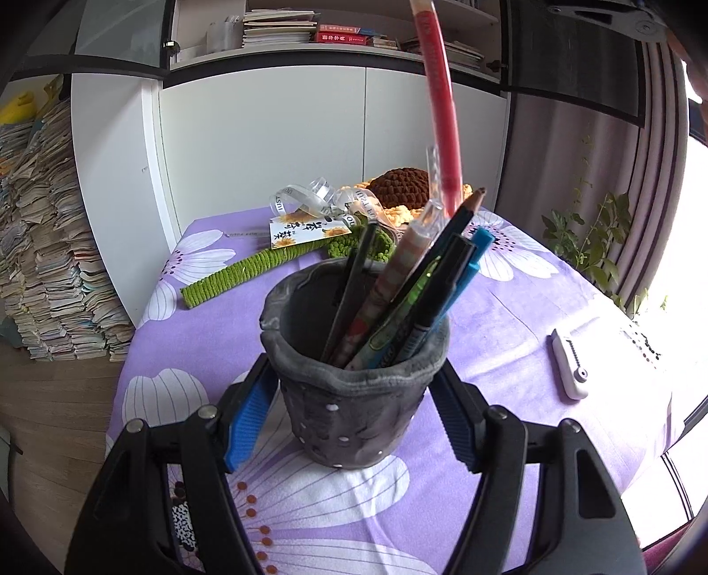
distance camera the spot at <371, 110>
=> It's roughly 0.600 m from the lens.
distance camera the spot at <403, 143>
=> It's roughly 0.683 m from the lens.
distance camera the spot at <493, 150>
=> It's roughly 0.773 m from the lens.
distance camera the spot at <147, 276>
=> It's roughly 0.586 m from the lens.
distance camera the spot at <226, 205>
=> It's roughly 0.630 m from the lens.
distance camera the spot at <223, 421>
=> It's roughly 0.071 m from the lens.
